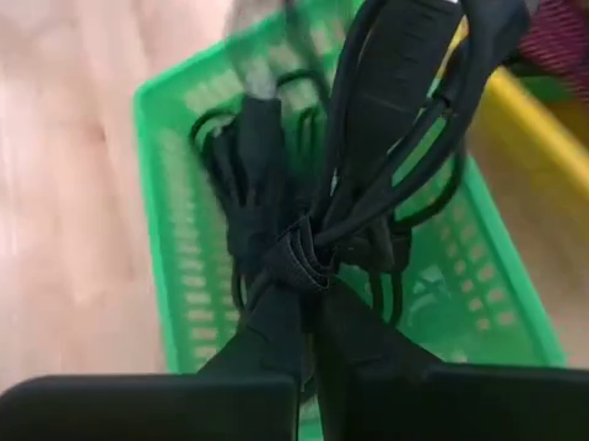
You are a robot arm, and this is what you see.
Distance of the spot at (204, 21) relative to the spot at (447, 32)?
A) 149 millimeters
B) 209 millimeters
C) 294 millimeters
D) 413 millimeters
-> B
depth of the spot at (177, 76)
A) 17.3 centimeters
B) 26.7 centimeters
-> A
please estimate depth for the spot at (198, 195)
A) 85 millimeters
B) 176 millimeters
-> B
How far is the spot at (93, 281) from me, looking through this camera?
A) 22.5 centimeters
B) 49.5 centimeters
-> A
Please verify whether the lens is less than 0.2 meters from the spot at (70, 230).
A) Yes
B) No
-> B
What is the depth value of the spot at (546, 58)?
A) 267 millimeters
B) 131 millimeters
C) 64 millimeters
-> B
